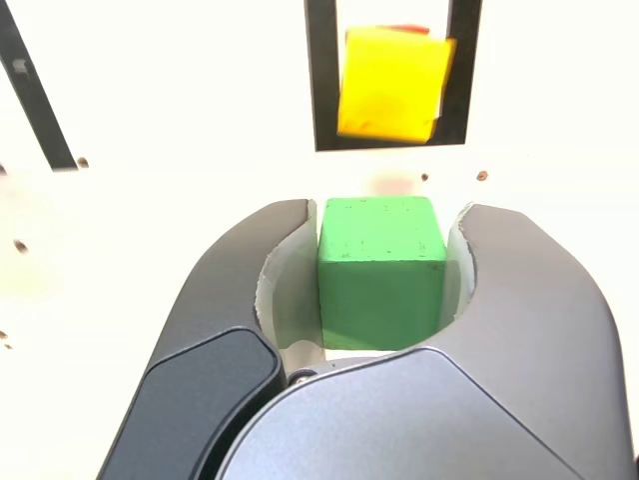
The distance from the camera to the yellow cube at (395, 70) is 15.6 cm.
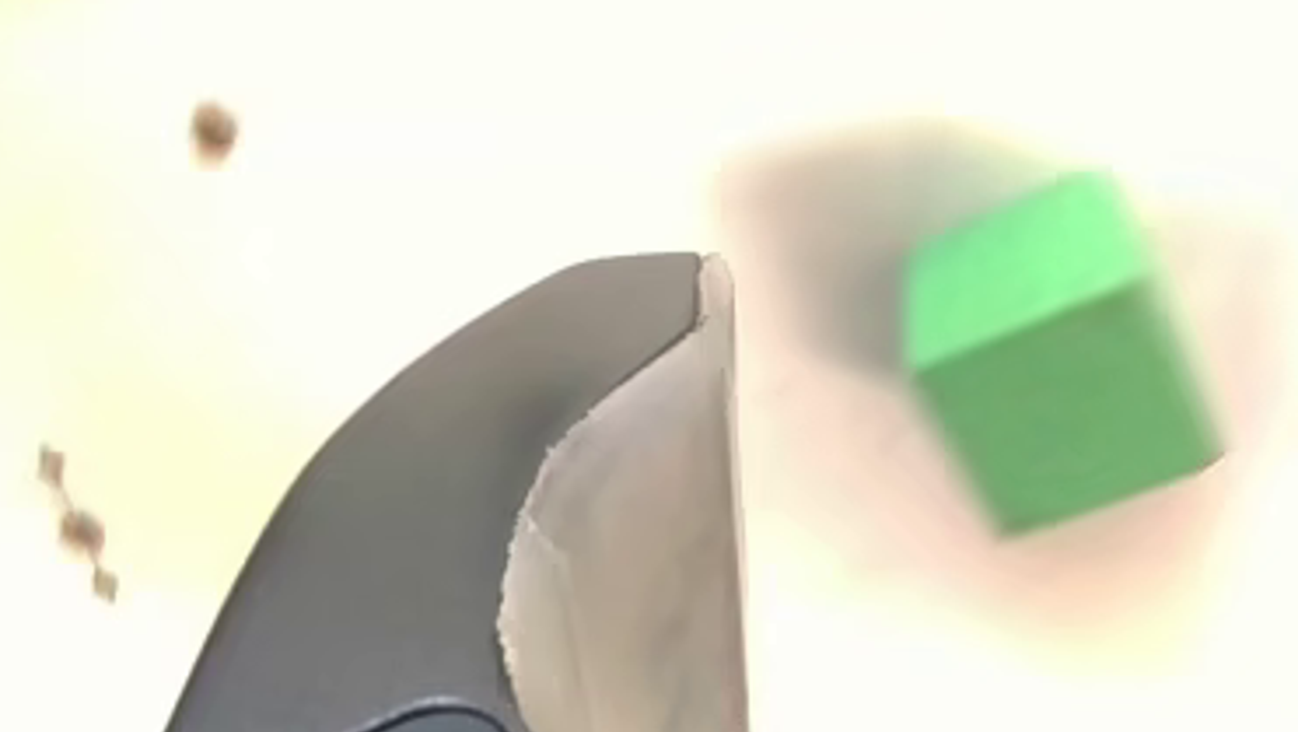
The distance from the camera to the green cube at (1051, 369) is 21.8 cm.
